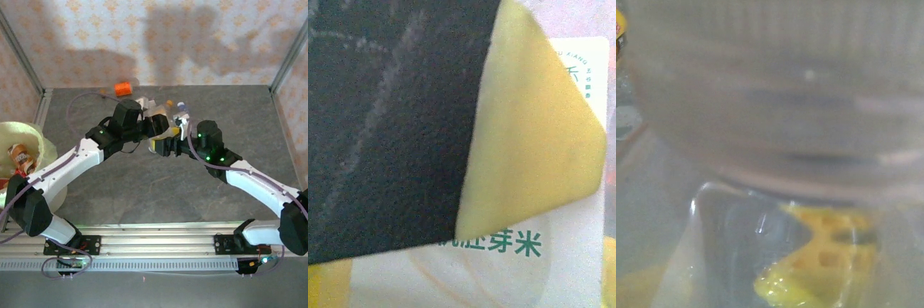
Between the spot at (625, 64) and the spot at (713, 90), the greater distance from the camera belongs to the spot at (625, 64).
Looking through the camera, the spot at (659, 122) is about 21 cm away.
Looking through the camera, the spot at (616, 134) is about 26 cm away.
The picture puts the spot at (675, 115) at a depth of 21 cm.
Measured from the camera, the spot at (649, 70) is 22 cm away.
